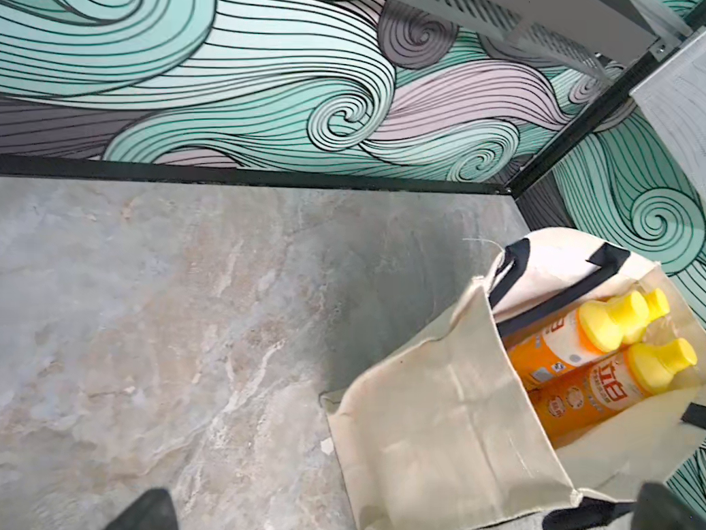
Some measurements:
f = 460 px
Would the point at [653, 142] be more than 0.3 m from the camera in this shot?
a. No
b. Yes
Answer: b. Yes
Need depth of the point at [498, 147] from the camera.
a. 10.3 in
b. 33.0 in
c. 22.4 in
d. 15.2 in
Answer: b. 33.0 in
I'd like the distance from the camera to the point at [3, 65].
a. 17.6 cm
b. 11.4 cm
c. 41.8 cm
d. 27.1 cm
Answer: c. 41.8 cm
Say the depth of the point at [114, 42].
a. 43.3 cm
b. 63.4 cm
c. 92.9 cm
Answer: a. 43.3 cm
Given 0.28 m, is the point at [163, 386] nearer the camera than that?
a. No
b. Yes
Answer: a. No
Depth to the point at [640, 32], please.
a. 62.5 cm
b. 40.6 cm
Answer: b. 40.6 cm
